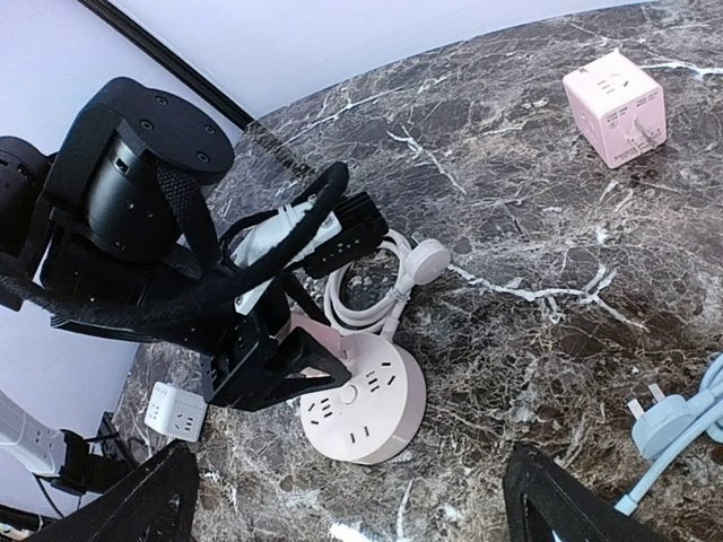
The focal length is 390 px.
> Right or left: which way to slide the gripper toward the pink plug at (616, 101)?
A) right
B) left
A)
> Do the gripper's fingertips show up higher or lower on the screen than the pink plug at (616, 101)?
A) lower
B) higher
A)
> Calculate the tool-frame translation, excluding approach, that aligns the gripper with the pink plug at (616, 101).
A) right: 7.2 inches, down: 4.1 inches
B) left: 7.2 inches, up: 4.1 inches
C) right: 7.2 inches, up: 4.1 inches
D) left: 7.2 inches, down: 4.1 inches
C)
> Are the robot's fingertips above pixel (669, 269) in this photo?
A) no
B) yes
A)
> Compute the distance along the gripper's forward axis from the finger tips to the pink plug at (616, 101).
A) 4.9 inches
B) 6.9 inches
B)
